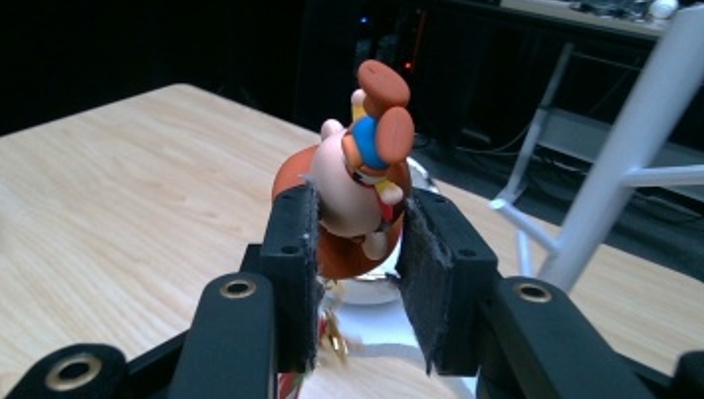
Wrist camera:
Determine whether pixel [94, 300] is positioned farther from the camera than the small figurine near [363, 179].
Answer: yes
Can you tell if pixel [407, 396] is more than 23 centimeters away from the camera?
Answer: yes
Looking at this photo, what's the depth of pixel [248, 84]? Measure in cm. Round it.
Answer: 168 centimeters
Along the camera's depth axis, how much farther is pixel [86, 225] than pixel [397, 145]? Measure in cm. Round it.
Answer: 33 centimeters
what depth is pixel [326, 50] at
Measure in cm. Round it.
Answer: 160 centimeters
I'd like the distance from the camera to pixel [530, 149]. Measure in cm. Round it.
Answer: 160 centimeters
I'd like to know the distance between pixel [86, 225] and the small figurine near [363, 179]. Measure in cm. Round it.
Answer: 42 centimeters
